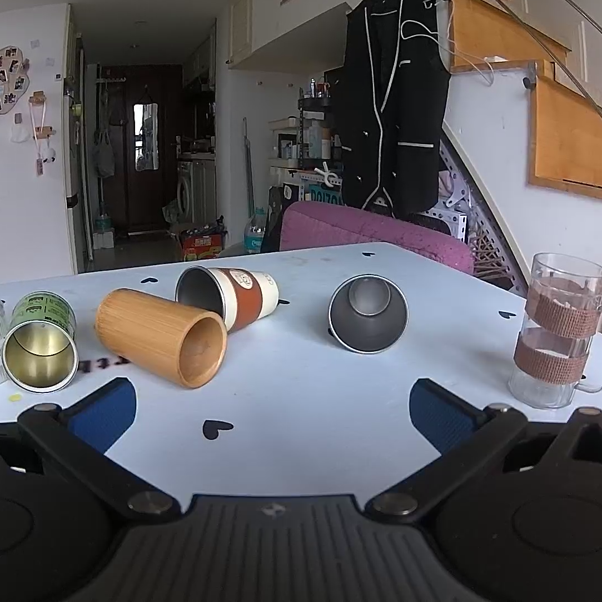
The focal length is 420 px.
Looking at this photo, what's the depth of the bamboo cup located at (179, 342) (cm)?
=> 33.5 centimeters
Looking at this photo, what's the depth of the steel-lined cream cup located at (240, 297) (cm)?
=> 44.1 centimeters
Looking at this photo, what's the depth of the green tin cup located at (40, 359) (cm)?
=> 34.9 centimeters
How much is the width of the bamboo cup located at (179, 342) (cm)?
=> 6.6 centimeters
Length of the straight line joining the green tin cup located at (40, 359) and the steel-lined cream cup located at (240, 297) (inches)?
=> 8.6 inches
